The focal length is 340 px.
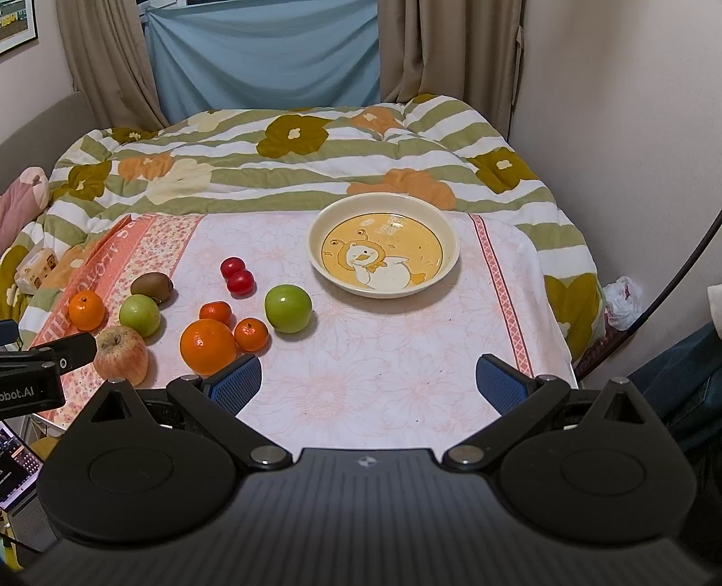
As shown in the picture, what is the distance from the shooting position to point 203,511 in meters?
0.038

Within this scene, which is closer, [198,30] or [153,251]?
[153,251]

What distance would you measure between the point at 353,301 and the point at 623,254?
0.863m

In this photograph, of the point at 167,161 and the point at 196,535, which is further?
the point at 167,161

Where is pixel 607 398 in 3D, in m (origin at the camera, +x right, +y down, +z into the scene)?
(0.061, 0.030, 0.065)

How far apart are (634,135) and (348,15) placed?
124.7 centimetres

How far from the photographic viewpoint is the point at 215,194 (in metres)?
0.882

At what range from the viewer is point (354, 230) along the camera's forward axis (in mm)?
477

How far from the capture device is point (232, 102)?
1.409 m

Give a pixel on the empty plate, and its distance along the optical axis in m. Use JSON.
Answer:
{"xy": [384, 246], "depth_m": 0.455}

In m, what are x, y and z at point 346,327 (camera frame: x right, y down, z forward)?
(-0.020, 0.054, 0.371)

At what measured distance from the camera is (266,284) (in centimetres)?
41.6

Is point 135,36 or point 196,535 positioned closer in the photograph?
point 196,535

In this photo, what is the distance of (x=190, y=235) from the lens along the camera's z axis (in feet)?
1.594

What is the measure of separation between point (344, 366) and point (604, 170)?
987mm

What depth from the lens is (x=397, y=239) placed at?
46.2 centimetres

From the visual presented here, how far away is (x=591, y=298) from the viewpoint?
626 millimetres

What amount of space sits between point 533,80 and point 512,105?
8.33 inches
